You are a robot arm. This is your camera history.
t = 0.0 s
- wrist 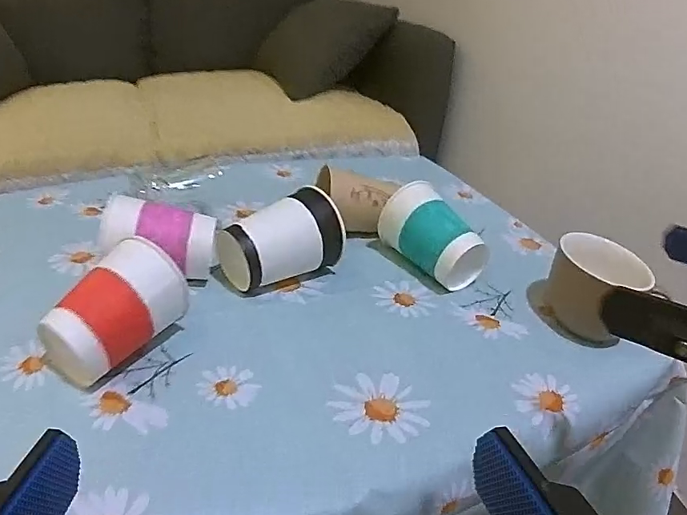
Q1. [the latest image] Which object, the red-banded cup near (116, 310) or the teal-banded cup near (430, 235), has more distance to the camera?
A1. Comparing how far the red-banded cup near (116, 310) and the teal-banded cup near (430, 235) are from the camera, the farther is the teal-banded cup.

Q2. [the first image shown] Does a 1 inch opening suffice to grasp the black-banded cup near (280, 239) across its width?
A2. No.

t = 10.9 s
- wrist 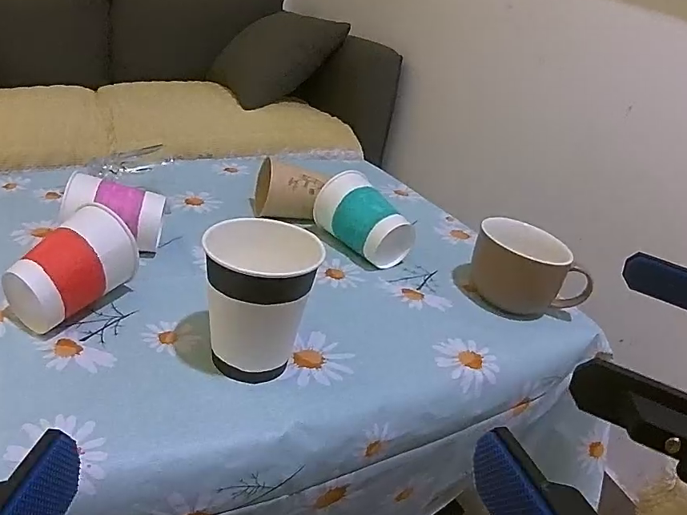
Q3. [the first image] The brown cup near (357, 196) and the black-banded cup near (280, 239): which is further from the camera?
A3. Comparing the brown cup near (357, 196) with the black-banded cup near (280, 239), the object at greater depth is the brown cup.

